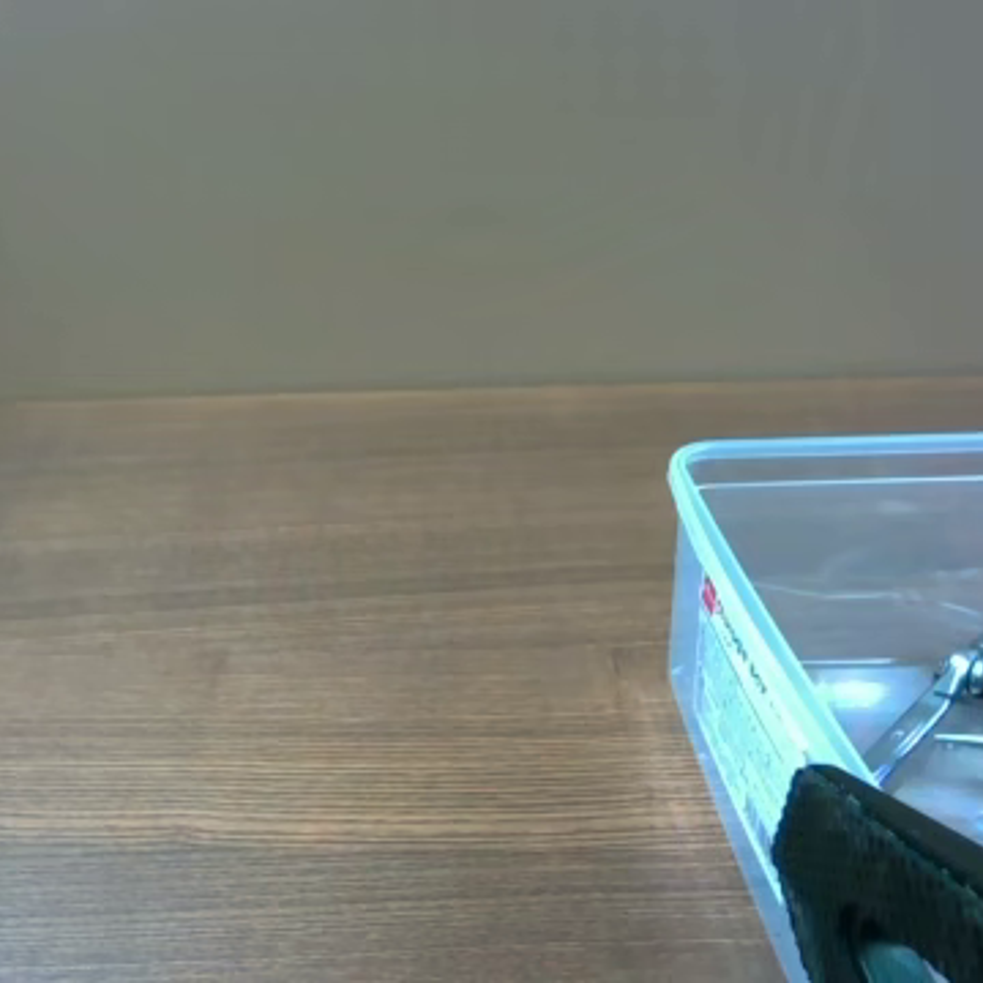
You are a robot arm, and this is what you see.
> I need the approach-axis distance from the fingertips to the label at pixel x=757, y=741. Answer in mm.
122 mm
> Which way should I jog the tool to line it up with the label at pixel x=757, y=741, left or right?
Right
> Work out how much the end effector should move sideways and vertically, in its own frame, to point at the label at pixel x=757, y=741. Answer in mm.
110 mm to the right, 99 mm down
